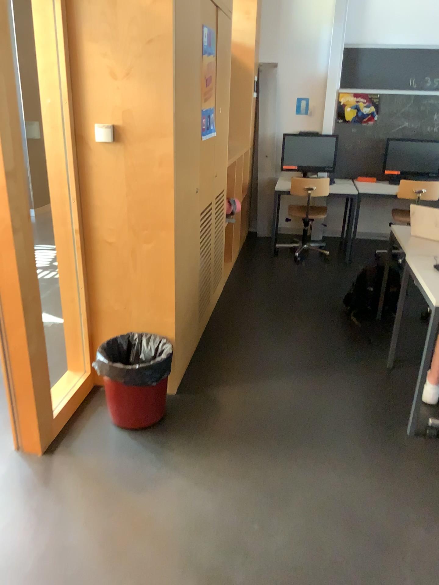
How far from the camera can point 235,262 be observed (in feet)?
16.1

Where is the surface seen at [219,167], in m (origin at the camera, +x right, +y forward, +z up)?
(0.01, 3.61, 0.88)

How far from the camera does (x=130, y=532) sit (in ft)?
6.06

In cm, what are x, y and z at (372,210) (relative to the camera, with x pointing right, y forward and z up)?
(157, 496, 77)

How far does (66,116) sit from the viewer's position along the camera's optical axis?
7.27 feet

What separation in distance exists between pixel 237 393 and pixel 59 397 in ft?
3.18

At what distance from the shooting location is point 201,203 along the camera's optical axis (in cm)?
289

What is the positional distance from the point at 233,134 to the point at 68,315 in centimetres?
223

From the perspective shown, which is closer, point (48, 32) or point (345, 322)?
point (48, 32)

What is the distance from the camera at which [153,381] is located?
2.28 metres

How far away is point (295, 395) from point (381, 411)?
18.7 inches

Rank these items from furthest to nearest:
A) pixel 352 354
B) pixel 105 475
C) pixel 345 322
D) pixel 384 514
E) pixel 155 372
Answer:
1. pixel 345 322
2. pixel 352 354
3. pixel 155 372
4. pixel 105 475
5. pixel 384 514

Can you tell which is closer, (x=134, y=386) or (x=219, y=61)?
(x=134, y=386)

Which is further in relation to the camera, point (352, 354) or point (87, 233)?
point (352, 354)

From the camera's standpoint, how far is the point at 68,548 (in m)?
1.77

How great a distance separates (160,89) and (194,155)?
56cm

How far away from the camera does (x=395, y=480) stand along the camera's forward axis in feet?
7.10

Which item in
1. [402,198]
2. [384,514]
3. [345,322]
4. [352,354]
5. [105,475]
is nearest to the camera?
[384,514]

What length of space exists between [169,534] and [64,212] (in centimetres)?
152

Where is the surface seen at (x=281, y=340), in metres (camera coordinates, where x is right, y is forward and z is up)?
(0.44, 3.42, -0.38)

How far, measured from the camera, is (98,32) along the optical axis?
2.08m

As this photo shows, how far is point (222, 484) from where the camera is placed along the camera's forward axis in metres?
2.11

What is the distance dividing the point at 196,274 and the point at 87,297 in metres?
0.73
